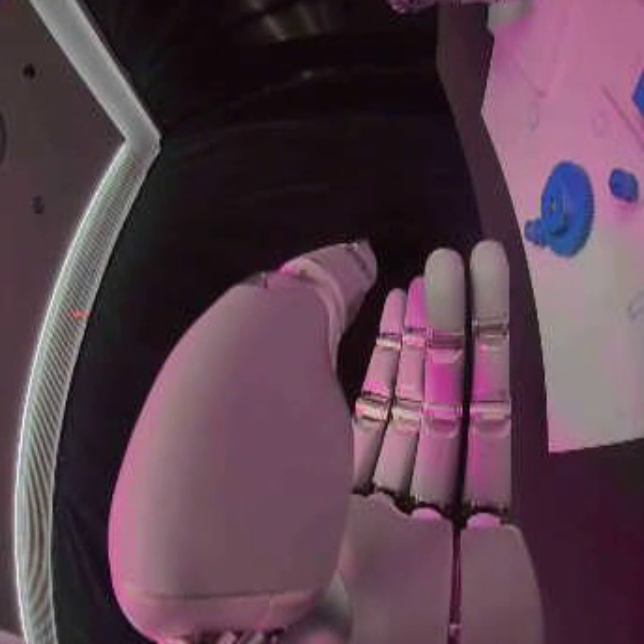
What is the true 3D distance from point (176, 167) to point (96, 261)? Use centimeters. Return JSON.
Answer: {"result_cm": 66.6}
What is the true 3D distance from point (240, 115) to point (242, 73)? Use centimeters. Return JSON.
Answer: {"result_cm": 19.2}
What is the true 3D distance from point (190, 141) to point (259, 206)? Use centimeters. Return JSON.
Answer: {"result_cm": 82.2}
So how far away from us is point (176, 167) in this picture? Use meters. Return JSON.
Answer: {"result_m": 1.252}
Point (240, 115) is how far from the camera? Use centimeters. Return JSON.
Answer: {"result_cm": 120.2}
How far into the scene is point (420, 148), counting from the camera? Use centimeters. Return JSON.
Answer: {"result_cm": 84.4}
